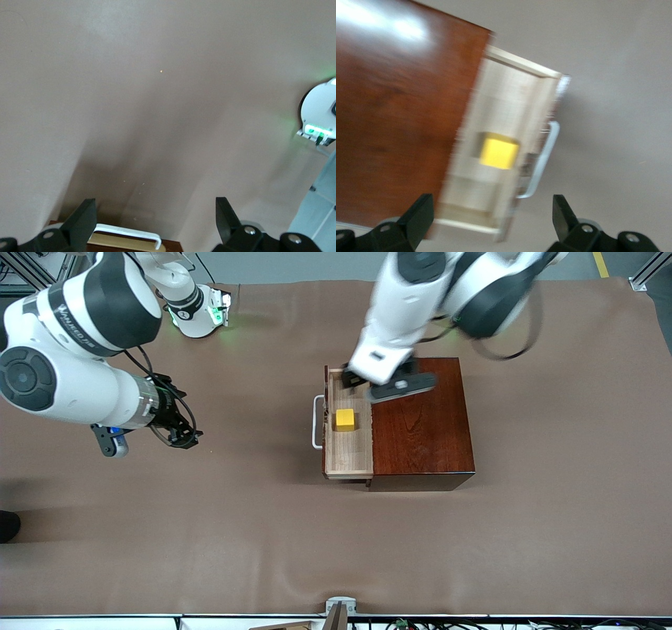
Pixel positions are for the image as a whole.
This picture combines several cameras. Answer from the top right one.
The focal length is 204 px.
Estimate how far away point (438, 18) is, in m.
0.261
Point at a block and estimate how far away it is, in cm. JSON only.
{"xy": [499, 150], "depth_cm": 35.5}
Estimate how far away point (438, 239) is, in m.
0.572
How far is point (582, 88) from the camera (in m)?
0.521
